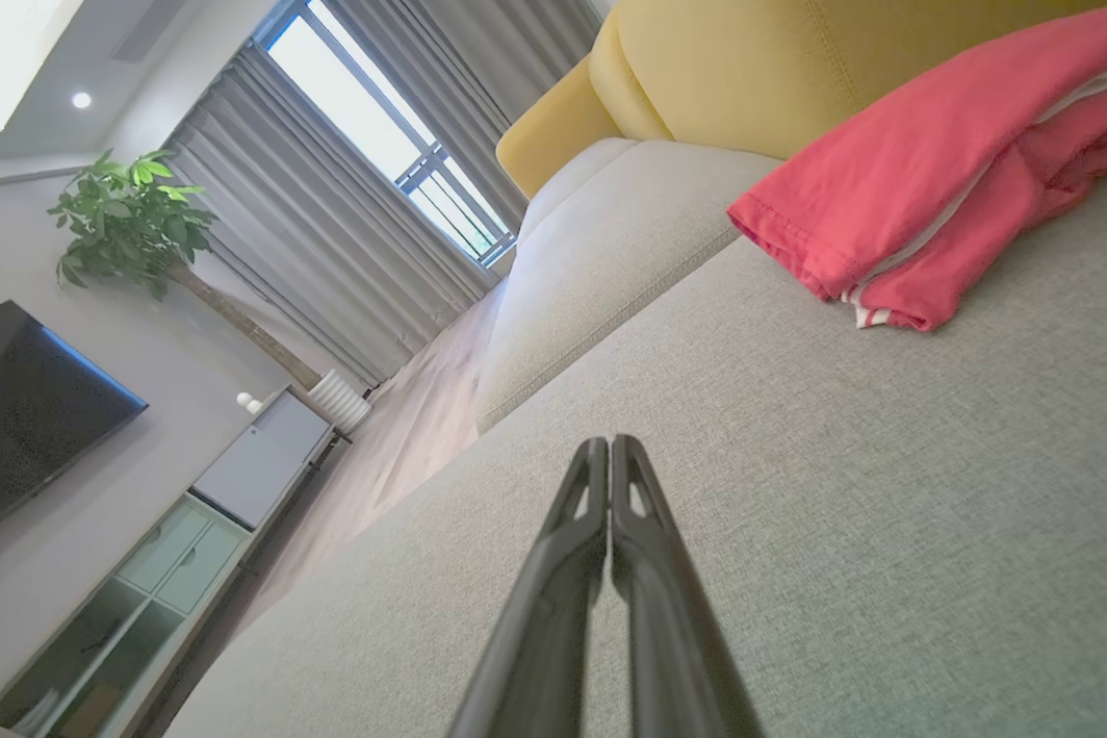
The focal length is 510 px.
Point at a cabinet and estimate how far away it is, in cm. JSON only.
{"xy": [251, 465], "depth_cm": 240.5}
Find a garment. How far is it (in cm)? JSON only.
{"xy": [978, 173], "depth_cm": 21.0}
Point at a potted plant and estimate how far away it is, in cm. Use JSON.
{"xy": [130, 215], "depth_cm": 255.7}
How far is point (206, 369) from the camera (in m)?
2.918
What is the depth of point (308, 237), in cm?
353.0
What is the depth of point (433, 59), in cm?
306.7
